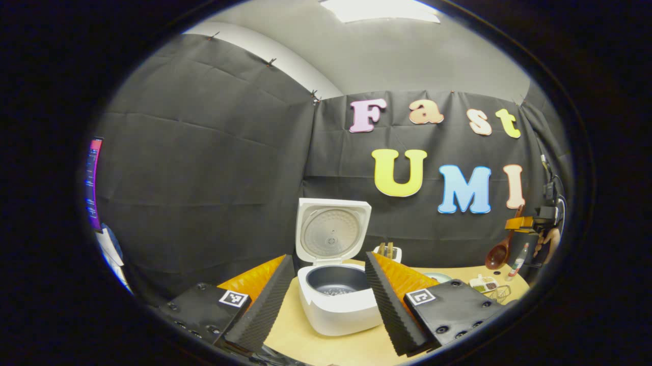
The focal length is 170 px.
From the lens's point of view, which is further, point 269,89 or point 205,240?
point 269,89

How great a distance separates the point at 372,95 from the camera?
1.165 meters

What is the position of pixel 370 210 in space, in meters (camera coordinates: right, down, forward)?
(0.154, 0.099, 0.548)

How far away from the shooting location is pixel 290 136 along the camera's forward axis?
1.187m

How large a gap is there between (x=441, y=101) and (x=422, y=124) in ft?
1.016

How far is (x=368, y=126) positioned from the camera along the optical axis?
44.14 inches

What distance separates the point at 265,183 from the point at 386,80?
303.7 centimetres

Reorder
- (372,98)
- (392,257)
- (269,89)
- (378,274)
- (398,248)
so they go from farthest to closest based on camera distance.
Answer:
(372,98), (269,89), (398,248), (392,257), (378,274)

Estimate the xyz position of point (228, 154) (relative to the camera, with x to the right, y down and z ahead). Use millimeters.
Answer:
(-524, -190, 754)

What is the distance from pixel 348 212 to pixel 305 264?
89.8cm

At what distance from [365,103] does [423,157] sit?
0.715m

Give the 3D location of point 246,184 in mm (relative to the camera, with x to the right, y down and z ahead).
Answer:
(-464, -6, 869)

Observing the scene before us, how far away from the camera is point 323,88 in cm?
264.6

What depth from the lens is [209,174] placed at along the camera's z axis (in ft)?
2.162

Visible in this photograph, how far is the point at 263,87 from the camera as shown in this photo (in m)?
0.910

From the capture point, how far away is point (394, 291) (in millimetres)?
76

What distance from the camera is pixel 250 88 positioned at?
0.811 meters

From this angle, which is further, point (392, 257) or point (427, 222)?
point (427, 222)

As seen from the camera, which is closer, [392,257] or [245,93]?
[392,257]

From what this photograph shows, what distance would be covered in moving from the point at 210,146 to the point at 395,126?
3.799 ft

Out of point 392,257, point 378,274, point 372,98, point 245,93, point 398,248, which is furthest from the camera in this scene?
point 372,98

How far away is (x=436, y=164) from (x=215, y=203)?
1273 millimetres

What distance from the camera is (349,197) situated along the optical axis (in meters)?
1.072
